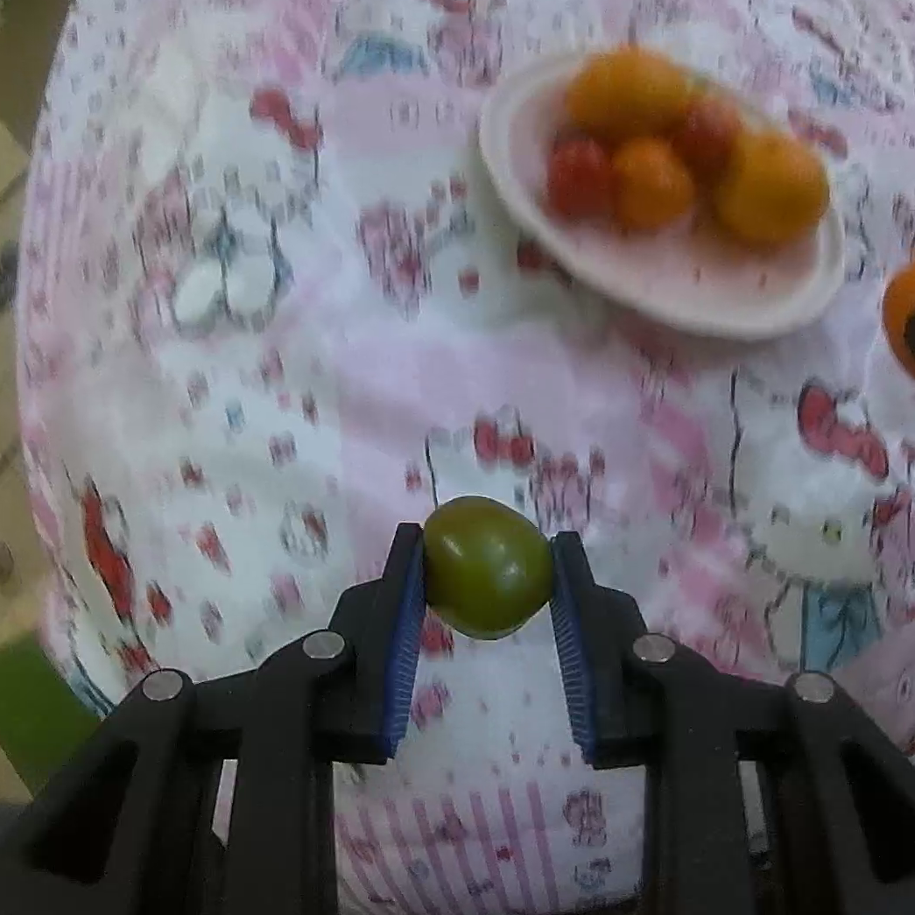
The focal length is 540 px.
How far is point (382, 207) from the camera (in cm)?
22.3
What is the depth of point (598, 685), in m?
0.073
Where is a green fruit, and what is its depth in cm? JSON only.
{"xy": [484, 556], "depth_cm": 10.8}
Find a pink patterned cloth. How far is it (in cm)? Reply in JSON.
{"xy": [290, 330], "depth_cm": 19.0}
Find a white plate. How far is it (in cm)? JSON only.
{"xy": [699, 283], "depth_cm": 23.6}
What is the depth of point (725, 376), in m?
0.222
